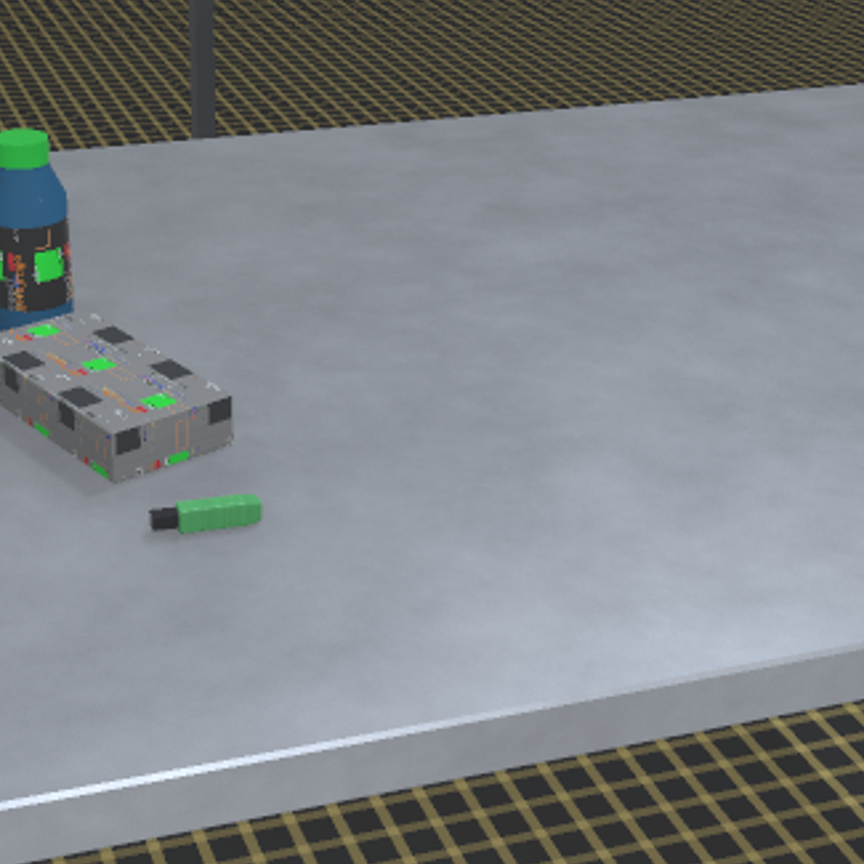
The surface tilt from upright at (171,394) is 90°.
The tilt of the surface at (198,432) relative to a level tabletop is 90°.
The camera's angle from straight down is 63°.
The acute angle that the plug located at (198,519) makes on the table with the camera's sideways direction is 19°.
